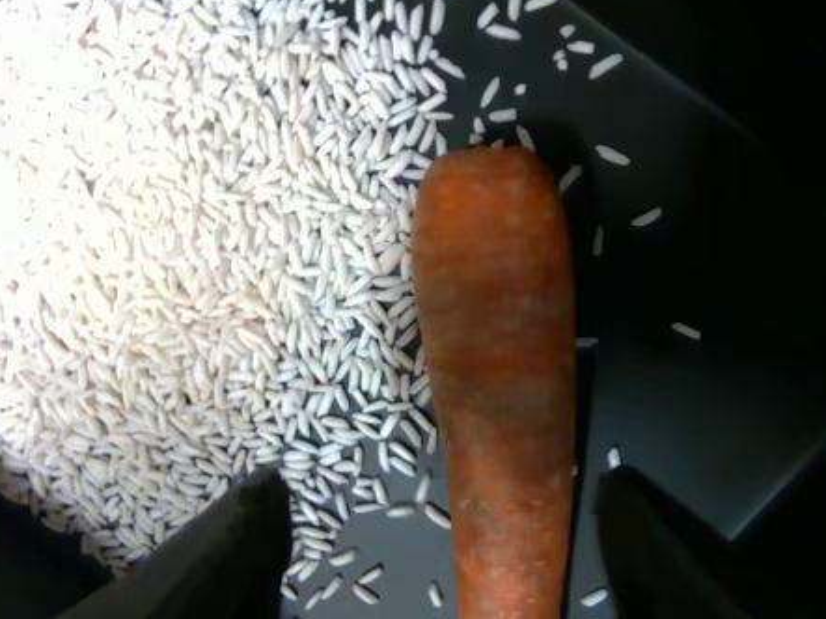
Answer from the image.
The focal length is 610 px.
| the carrot at <495, 286> approach depth from fingertips | 0.015 meters |
| the carrot at <495, 286> left/right from fingers | right 0.010 meters |
